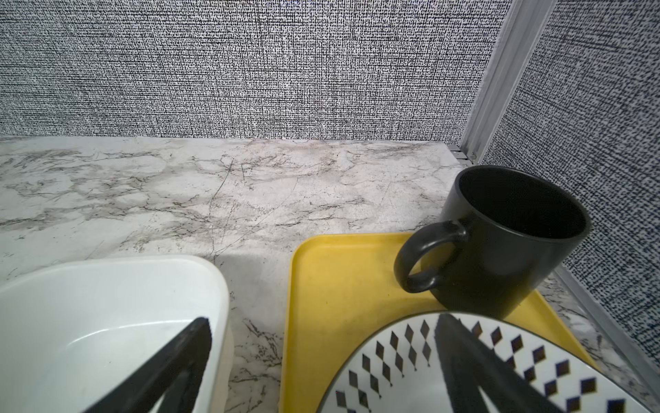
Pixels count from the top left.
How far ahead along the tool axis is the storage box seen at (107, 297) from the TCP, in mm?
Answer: 70 mm forward.
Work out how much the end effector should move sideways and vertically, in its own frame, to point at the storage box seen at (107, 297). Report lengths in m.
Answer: Go 0.174 m to the left and 0.060 m down.
